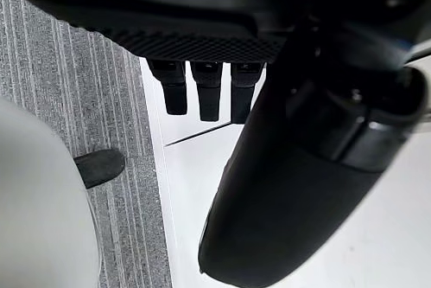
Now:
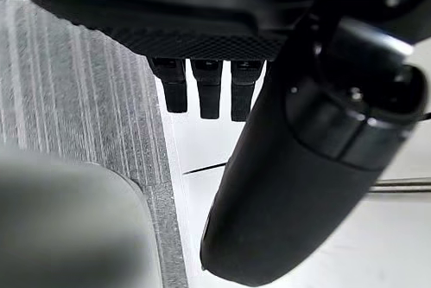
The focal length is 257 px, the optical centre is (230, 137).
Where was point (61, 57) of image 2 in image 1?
[38, 20]
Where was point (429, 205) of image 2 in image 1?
hidden
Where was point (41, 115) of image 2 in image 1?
[17, 80]
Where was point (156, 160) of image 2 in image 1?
[138, 132]
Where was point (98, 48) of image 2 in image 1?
hidden
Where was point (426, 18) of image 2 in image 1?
on the gripper
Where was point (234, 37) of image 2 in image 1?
on the gripper
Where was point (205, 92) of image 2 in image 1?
on the gripper
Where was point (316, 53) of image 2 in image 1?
on the gripper
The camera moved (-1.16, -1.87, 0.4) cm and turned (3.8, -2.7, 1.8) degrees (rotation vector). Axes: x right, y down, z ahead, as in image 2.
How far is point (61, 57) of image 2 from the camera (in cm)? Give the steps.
Same point in image 1: (38, 20)
Lens distortion: small
Without the rotation = (38, 20) rotated by (-3.8, 2.7, -1.8) degrees = (58, 49)
Shift in y = 49 - 57 = -8 px, too small to triangulate
Depth: about 55.1 cm
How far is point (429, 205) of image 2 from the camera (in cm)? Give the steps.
Same point in image 1: hidden, so can't triangulate
Depth: about 11.2 cm
